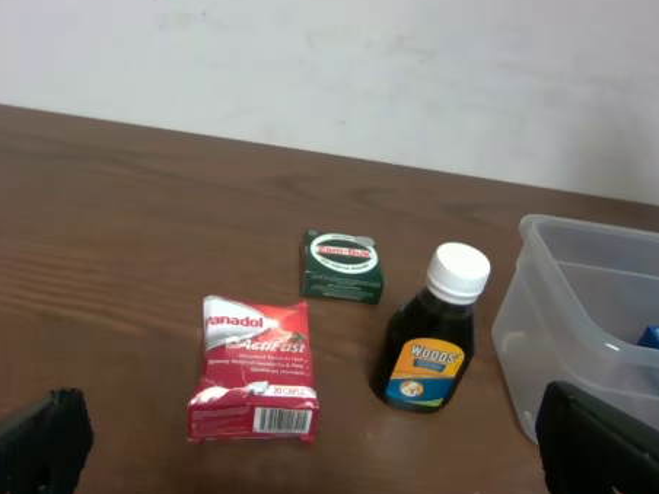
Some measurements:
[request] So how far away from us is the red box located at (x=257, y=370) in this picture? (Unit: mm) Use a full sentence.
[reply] Looking through the camera, the red box located at (x=257, y=370) is about 259 millimetres away.
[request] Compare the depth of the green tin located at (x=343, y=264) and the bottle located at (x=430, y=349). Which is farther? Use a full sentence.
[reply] Between the green tin located at (x=343, y=264) and the bottle located at (x=430, y=349), the more distant from the lens is the green tin.
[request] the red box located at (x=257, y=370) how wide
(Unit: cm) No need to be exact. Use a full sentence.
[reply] The width across the red box located at (x=257, y=370) works out to 6 centimetres.
